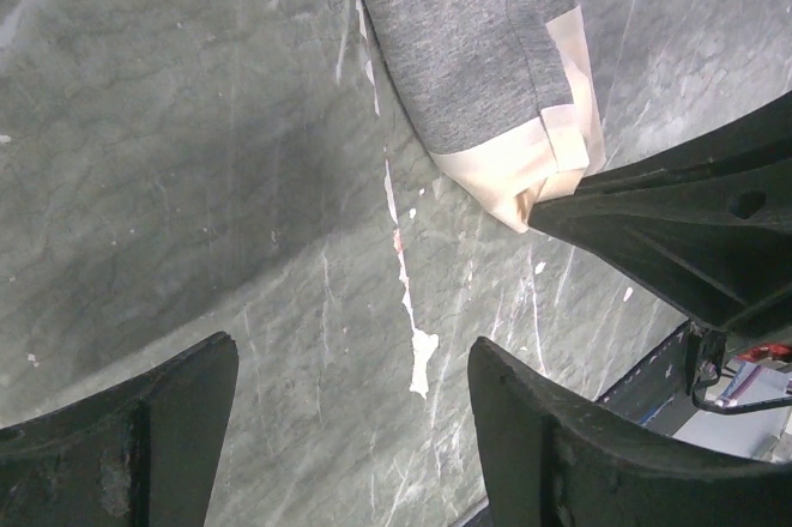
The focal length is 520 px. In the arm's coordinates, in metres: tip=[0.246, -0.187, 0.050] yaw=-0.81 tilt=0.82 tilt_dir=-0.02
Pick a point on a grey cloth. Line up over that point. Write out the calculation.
Grey cloth: at (466, 42)
Where the gripper would land: (283, 300)
Gap right in the picture ≈ 0.063 m
Gap up in the picture ≈ 0.085 m
Picture right, in the arm's axes = (cos(yaw), sin(yaw)) = (cos(-0.81), sin(-0.81)) = (0.689, -0.724)
Picture up, in the arm's axes = (-sin(yaw), cos(yaw)) = (0.724, 0.689)
Move = gap right * picture right + gap up * picture up = 0.063 * (0.689, -0.724) + 0.085 * (0.724, 0.689) = (0.105, 0.013) m
Goal = tip + move = (0.246, -0.187) + (0.105, 0.013) = (0.351, -0.174) m
Distance to move = sqrt(0.105^2 + 0.013^2) = 0.106 m
Already lined up (within 0.02 m)? 0.106 >= 0.02, so no
